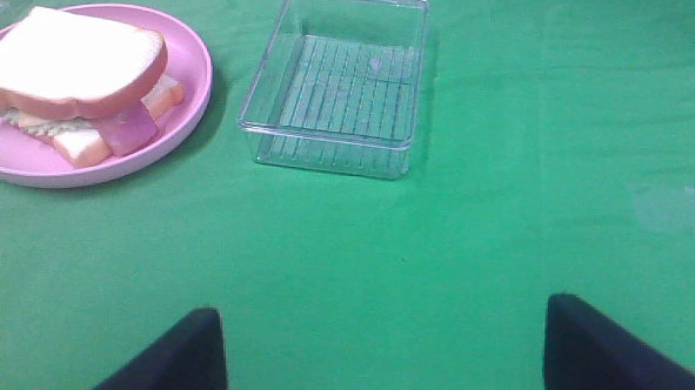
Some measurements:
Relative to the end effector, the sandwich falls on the left.
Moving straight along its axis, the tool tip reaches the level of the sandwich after 0.336 metres.
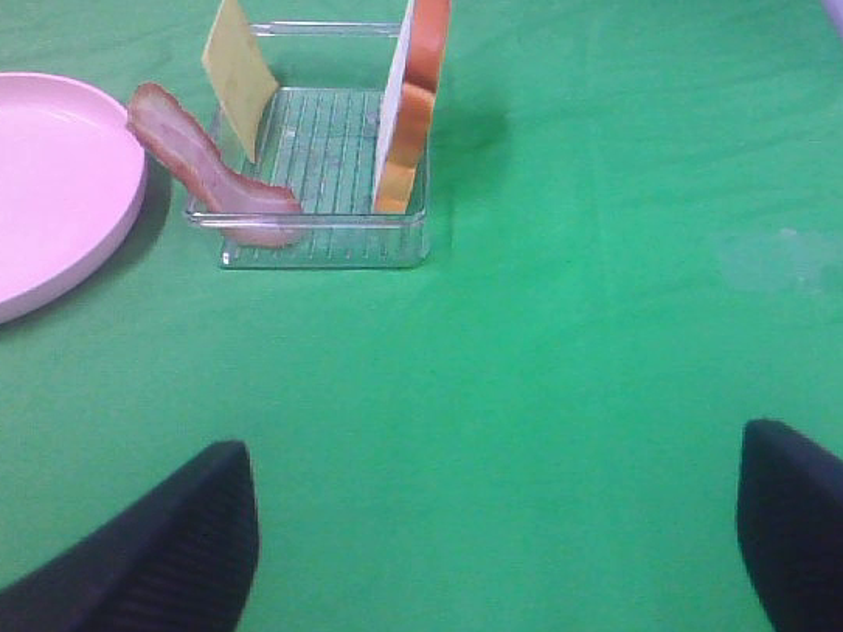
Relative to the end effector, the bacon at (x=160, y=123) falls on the left.
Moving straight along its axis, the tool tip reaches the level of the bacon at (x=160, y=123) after 0.322 metres.
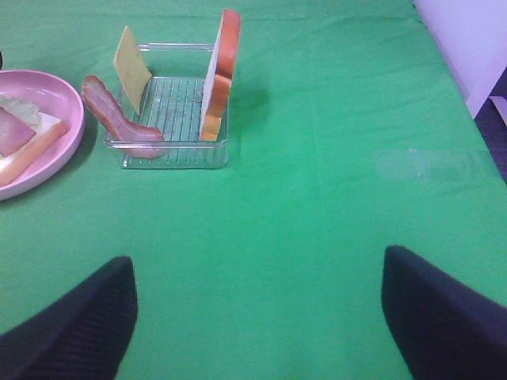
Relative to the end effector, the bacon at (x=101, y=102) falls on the left.
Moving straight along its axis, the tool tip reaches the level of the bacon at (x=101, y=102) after 0.330 metres.
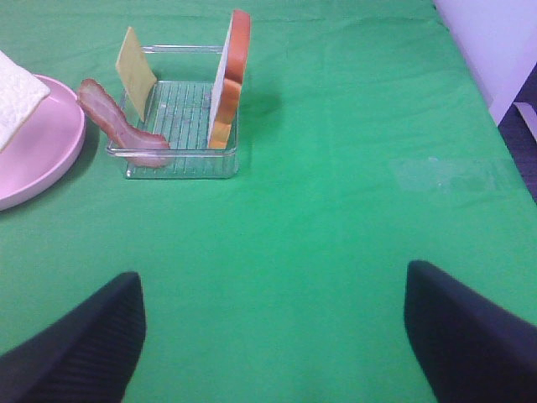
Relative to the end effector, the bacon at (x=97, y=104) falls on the left.
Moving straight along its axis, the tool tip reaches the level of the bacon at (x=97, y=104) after 0.325 metres.
